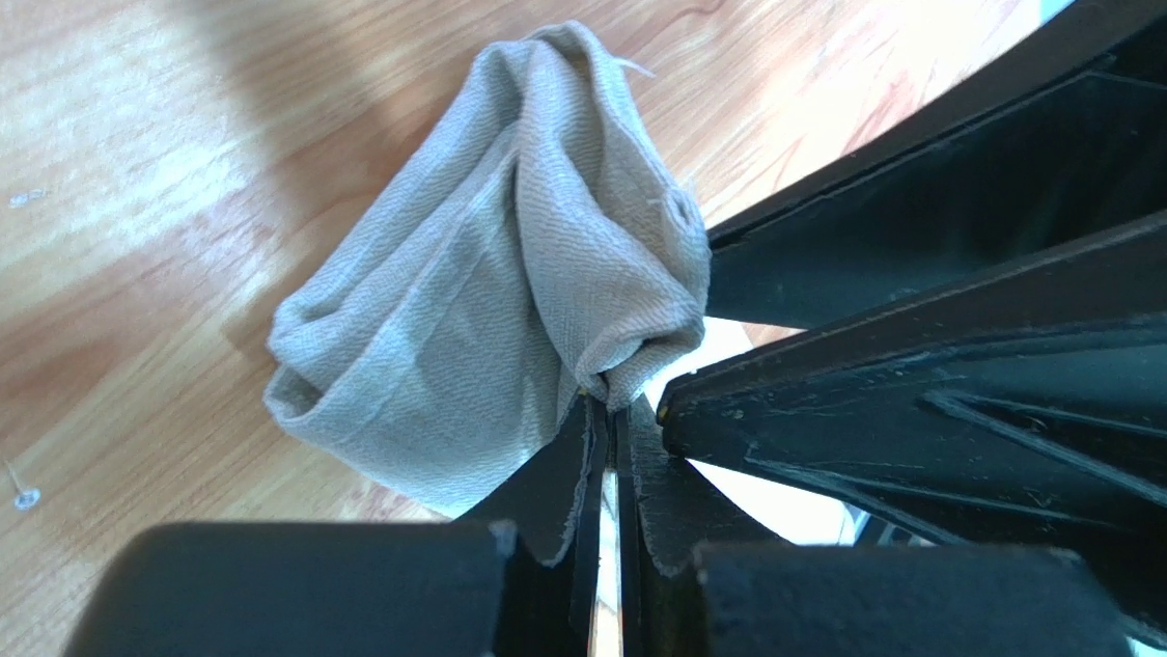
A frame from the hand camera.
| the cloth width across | 3.3 inches |
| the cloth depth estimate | 5.1 inches |
